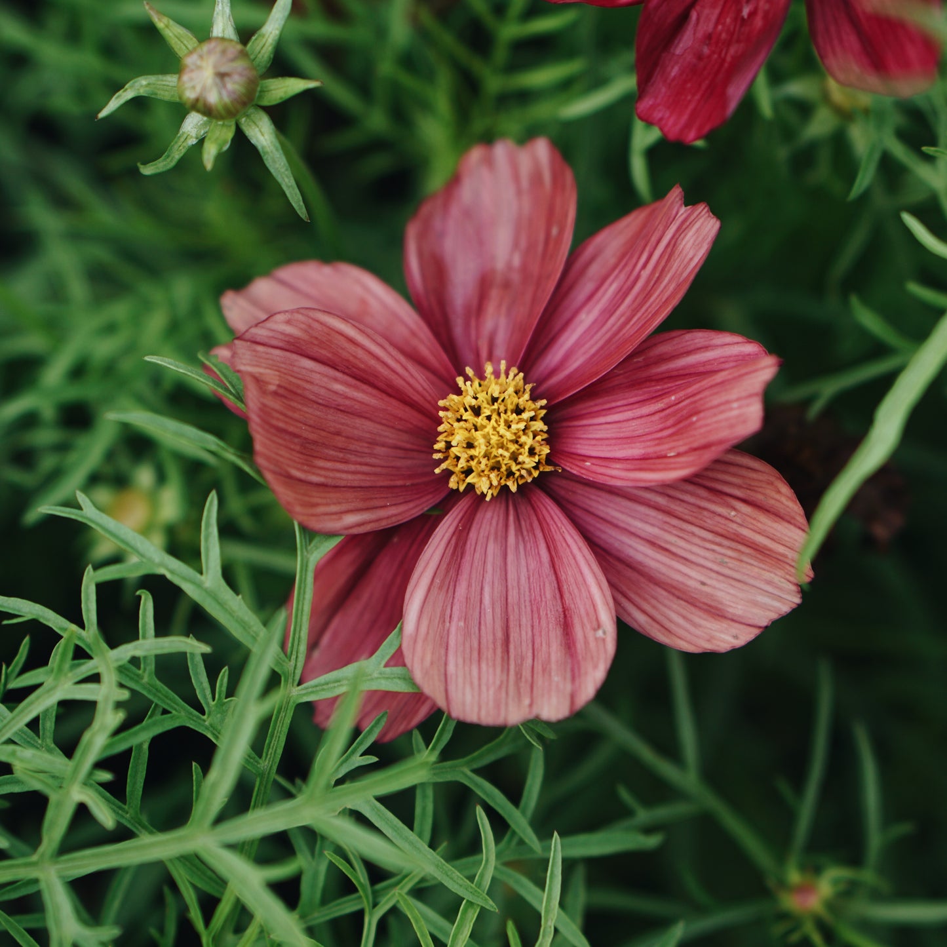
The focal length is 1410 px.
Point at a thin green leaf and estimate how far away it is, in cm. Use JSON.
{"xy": [814, 765], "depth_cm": 18.8}
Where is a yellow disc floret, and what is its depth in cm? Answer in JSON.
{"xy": [493, 433], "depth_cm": 16.7}
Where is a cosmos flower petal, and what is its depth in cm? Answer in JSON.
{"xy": [695, 551], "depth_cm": 15.8}
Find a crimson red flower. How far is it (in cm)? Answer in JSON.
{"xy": [514, 447], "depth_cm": 16.8}
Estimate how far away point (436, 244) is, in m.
0.180
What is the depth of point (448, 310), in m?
0.179
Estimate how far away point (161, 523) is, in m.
0.211
